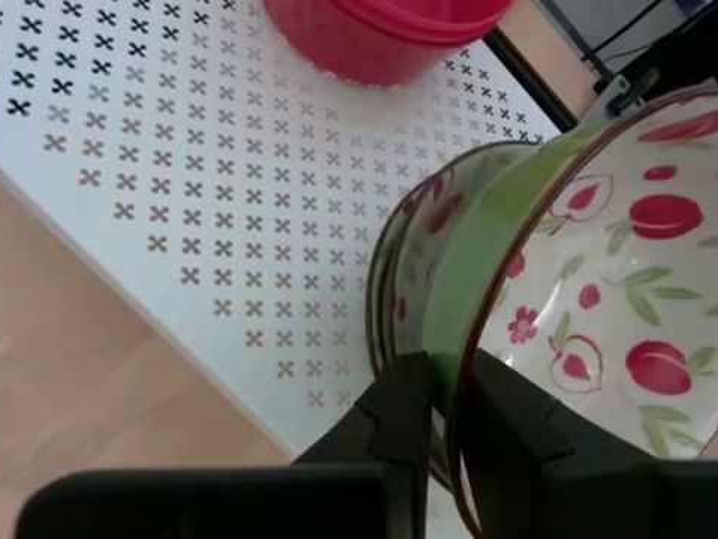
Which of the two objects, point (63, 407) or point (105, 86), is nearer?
point (105, 86)

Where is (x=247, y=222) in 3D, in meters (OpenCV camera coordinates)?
(-0.043, -0.018, 0.190)

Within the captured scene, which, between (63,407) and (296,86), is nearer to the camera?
(296,86)

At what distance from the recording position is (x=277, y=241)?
192 millimetres

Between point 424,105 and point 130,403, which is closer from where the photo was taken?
point 424,105

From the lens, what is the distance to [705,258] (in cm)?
13.9

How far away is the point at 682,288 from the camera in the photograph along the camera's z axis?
0.471 ft

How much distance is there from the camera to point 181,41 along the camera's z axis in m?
0.200

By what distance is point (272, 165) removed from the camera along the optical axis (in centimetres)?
20.0

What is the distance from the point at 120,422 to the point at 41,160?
0.179 m

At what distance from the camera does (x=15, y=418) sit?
27.3 cm

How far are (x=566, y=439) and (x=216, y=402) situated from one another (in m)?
0.285

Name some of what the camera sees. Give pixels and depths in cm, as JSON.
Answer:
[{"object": "top floral bowl", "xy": [655, 256], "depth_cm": 14.4}]

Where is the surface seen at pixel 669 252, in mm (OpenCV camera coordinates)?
(96, -5, 142)

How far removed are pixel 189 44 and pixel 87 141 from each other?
59mm

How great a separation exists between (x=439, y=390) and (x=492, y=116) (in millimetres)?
207

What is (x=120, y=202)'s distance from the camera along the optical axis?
174 mm

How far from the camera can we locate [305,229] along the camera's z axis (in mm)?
199
